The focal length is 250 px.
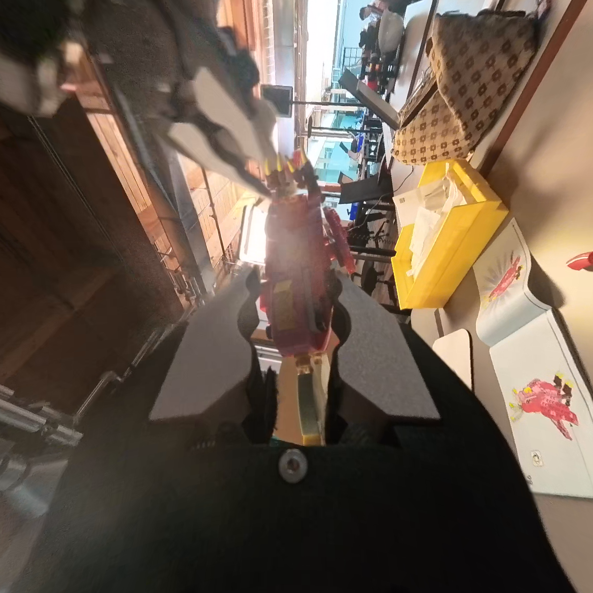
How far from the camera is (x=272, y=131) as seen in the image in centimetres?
21.9

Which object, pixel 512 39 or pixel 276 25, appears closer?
pixel 512 39

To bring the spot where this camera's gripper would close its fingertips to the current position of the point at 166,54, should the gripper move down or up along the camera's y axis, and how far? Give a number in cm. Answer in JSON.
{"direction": "up", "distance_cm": 14.1}

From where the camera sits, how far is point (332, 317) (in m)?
0.12

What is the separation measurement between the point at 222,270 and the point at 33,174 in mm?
2654

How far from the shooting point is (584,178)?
30.6cm

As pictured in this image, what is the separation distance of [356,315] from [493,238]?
1.714 feet

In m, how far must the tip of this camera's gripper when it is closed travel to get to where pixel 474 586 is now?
0.13

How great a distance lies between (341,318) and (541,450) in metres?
0.39

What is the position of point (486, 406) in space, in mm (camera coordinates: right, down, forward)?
(315, 182, 412)

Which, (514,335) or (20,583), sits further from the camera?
(514,335)

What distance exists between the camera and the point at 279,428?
0.54 m

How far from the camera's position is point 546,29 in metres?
0.40

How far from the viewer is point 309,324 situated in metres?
0.12

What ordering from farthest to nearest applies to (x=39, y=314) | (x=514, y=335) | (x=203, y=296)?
1. (x=203, y=296)
2. (x=39, y=314)
3. (x=514, y=335)

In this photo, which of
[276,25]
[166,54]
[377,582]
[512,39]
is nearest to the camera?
[377,582]

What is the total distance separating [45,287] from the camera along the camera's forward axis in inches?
86.01

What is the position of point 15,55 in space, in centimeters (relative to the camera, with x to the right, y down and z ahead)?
(-11.9, -10.2, 10.5)

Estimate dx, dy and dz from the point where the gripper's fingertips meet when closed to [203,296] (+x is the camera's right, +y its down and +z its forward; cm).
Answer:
(-128.8, 0.9, 331.2)

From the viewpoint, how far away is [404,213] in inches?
24.90

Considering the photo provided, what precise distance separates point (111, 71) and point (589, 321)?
500 mm

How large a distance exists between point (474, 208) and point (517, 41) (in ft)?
0.95

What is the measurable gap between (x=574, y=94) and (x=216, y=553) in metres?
0.59

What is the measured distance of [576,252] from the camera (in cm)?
30.2

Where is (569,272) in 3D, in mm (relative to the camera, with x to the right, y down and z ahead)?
(337, -30, 307)

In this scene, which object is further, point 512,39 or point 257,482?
point 512,39

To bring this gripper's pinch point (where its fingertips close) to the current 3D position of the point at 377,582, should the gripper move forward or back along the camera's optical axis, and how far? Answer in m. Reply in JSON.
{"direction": "back", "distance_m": 0.115}
